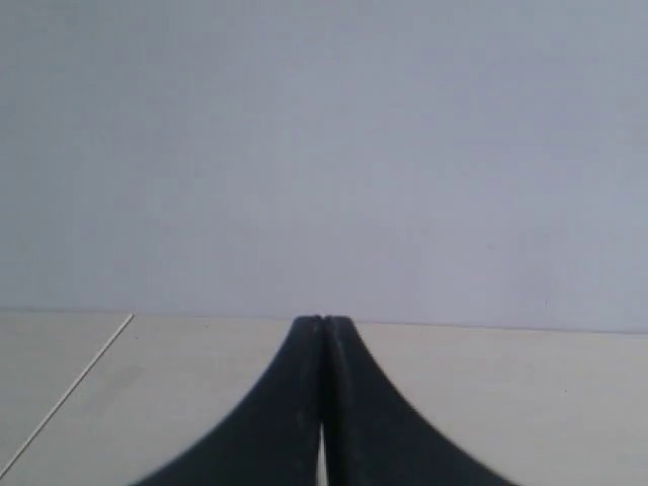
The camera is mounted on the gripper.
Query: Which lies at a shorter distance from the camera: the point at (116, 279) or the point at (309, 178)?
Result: The point at (309, 178).
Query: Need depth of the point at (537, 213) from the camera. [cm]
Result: 60.3 cm.
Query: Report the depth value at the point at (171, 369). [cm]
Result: 63.1 cm.
